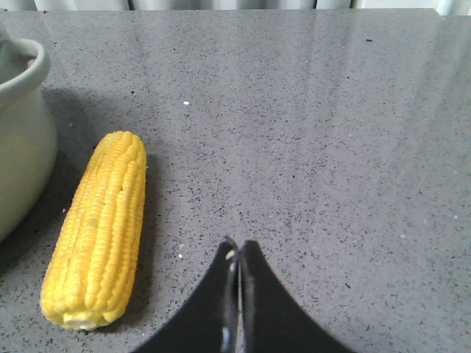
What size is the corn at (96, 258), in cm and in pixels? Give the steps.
Actual size ~ 15.2 cm
Opposite edges: (73, 329), (137, 136)
Size in the image = sqrt((137 - 73)**2 + (329 - 136)**2) = 203 px
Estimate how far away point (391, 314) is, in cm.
23.2
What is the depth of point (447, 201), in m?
0.30
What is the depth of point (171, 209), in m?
0.29
